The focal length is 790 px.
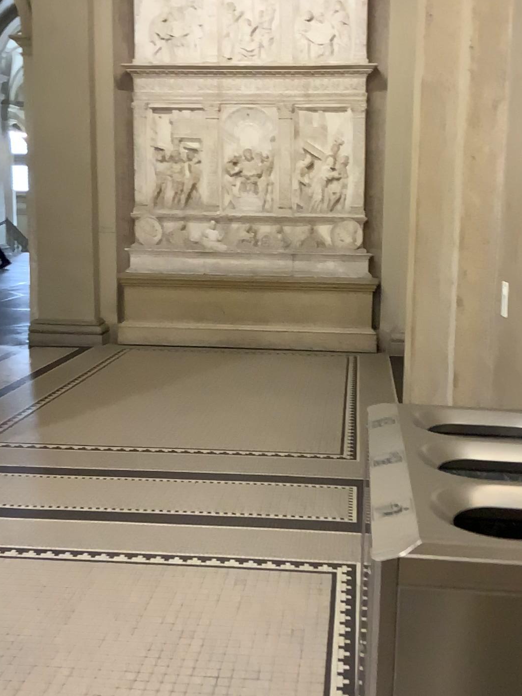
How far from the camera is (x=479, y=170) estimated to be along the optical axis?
11.0ft

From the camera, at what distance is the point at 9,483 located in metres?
4.34

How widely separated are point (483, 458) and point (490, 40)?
2188mm

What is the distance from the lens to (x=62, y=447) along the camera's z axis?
4.84 meters

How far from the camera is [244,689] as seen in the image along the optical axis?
102 inches

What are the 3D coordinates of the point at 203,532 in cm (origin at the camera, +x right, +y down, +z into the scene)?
(-26, 85, 373)

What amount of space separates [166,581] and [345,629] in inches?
32.3

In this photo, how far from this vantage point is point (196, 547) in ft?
11.8

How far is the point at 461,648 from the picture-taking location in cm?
121

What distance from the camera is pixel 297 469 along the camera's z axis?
4.52 meters

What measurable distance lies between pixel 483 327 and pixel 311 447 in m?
1.68

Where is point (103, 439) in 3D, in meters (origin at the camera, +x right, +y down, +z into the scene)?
(-0.96, 0.56, 4.95)

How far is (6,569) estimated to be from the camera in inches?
135

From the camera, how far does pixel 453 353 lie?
357cm

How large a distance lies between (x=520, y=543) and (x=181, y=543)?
2475 mm

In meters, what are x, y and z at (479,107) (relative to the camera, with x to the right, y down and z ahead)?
(0.93, -1.02, 3.30)
